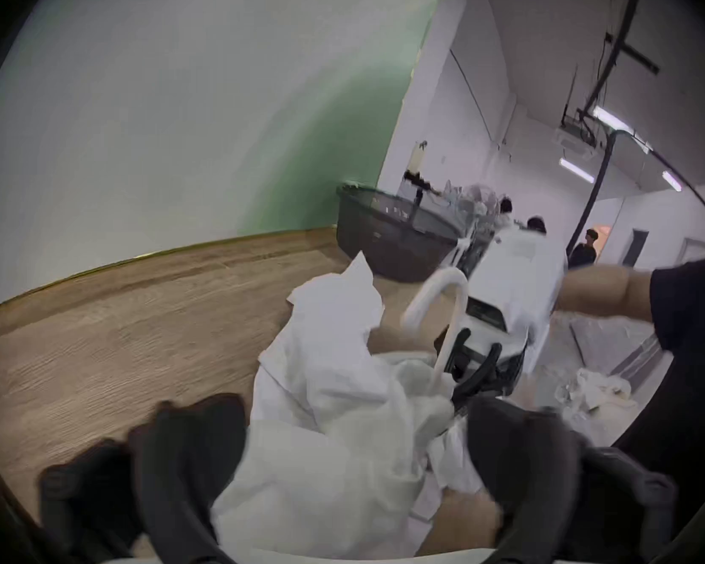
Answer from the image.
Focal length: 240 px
**Question:** Can you tell how far point (158, 225) is from the camera? Roughly is fine.
**Answer:** roughly 35 cm

**Question:** Which is at a greater distance from the camera, point (409, 208) or point (500, 348)?
**Answer:** point (409, 208)

**Question:** Depth estimate for point (291, 89), please. Roughly is fine.
**Answer:** roughly 40 cm

**Question:** Determine whether point (397, 118) is located at a distance greater than 40 cm from the camera.
**Answer:** yes

**Question:** Point (524, 234) or point (375, 135): which one is nearer the camera?
**Answer:** point (524, 234)

**Question:** Work out how far point (397, 118) is from point (158, 225). Roughly is fine.
**Answer:** roughly 79 cm

